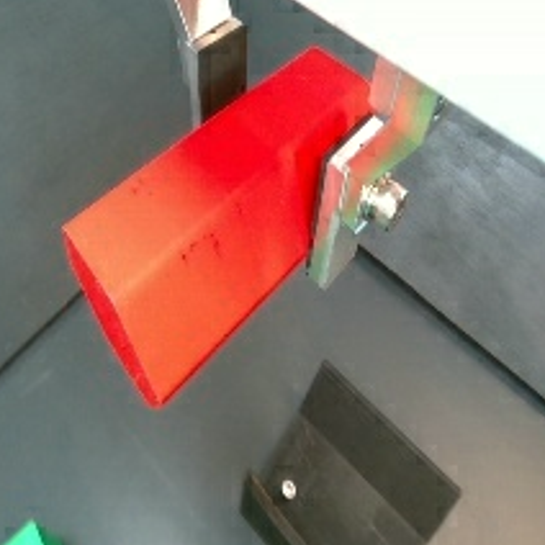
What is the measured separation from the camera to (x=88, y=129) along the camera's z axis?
36.1cm

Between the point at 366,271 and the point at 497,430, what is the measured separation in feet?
0.511

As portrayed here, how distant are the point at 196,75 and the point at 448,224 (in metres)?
0.314

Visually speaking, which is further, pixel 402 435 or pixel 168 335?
pixel 402 435

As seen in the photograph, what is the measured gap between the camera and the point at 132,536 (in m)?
0.287

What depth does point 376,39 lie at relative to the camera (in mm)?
79

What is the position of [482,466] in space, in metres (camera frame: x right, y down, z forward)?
(0.173, 0.121, 0.341)

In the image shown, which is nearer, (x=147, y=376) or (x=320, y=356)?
(x=147, y=376)

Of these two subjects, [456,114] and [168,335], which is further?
[456,114]

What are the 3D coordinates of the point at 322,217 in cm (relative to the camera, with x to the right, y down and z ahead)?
(1.5, -1.3, 12.7)

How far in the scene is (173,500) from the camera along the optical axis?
11.87 inches

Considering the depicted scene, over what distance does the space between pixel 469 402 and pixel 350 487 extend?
130mm

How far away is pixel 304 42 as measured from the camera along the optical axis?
435mm

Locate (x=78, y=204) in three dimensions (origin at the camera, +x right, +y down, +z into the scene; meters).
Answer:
(-0.179, -0.047, 0.359)

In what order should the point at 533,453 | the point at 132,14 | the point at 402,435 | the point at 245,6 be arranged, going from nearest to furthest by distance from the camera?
the point at 402,435, the point at 533,453, the point at 132,14, the point at 245,6

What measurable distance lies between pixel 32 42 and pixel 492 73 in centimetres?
37.6

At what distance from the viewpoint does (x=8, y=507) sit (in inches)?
11.21

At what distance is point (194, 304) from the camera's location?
0.113 m

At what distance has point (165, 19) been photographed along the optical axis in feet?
1.327

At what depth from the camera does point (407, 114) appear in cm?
10.7

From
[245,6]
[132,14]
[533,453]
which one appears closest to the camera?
[533,453]

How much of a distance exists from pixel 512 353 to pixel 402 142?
0.326 meters
